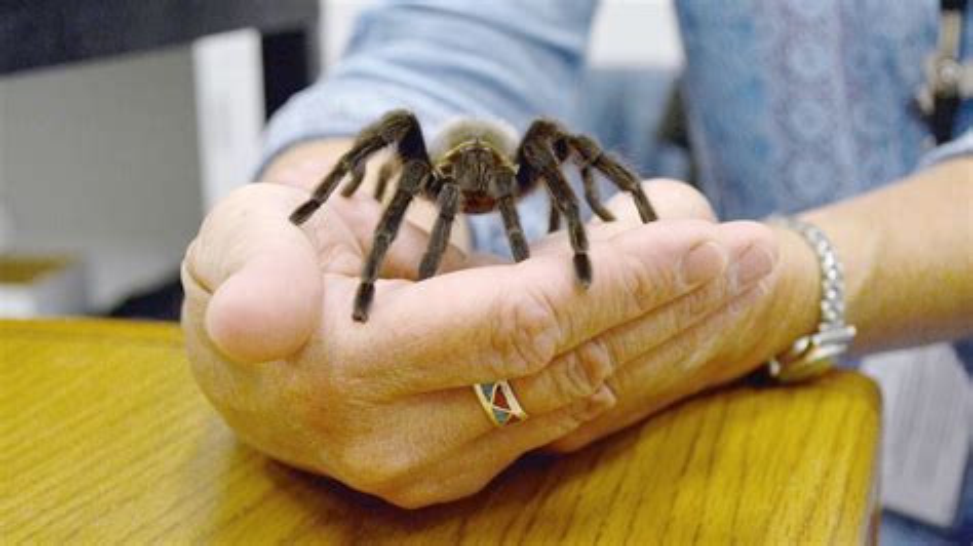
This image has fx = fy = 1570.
| the metal bracelet est. width | 0.5 inches |
| Distance (the metal bracelet located at (830, 321), the tarantula located at (475, 185)) | 5.1 inches |
